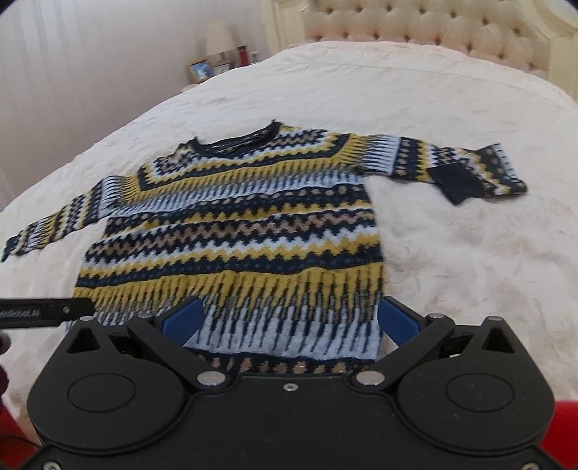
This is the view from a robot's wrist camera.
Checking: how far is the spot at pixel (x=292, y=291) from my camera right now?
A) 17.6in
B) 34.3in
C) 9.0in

C)

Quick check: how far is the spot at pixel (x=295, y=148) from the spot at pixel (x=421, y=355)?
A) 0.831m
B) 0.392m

B)

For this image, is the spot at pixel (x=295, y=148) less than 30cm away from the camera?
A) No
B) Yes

A)

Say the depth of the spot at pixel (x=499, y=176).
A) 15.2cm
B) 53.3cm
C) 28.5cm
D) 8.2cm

C)

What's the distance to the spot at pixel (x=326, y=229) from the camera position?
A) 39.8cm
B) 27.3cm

B)

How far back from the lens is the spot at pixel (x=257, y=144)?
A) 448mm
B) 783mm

A)

